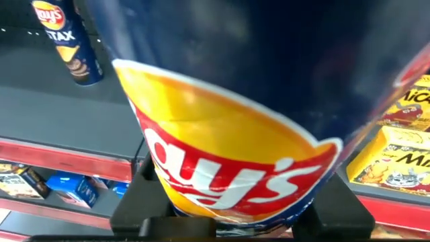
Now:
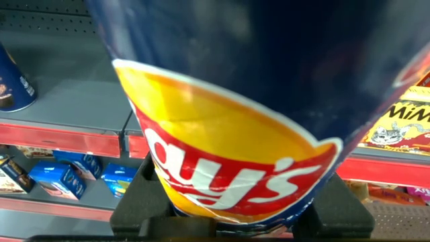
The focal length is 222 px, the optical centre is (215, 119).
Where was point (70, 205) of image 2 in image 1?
[83, 212]
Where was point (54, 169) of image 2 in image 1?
[69, 179]
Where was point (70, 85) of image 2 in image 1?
[86, 107]
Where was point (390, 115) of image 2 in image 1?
[407, 162]
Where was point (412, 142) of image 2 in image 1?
[428, 188]
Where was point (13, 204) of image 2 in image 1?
[30, 208]
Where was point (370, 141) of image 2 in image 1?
[384, 183]
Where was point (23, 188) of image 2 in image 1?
[40, 194]
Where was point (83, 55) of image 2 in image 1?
[100, 74]
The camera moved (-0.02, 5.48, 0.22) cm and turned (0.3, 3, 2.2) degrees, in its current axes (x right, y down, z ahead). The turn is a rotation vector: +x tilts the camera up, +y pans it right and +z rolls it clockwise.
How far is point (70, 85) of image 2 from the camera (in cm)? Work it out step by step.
In image 1: (86, 107)
Lens distortion: small
Without the rotation = (86, 107) rotated by (-0.3, -3, -2.2) degrees = (70, 113)
Parallax in y = 113 - 85 = 28 px
Pixels from centre = 113 - 119 = -6 px
Depth = (focal length × move down - pixels from centre × move ahead) / parallax = (222 × 5.48 - (-6) × 0.22) / 28 = (1216.56 - (-1.32)) / 28 = 1217.88 / 28 = 43.5 cm
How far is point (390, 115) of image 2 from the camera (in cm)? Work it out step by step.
In image 1: (407, 162)
Lens distortion: small
Without the rotation = (407, 162) rotated by (-0.3, -3, -2.2) degrees = (389, 154)
Parallax in y = 154 - 115 = 39 px
Pixels from centre = 154 - 119 = 35 px
Depth = (focal length × move down - pixels from centre × move ahead) / parallax = (222 × 5.48 - 35 × 0.22) / 39 = (1216.56 - 7.7) / 39 = 1208.86 / 39 = 31.0 cm
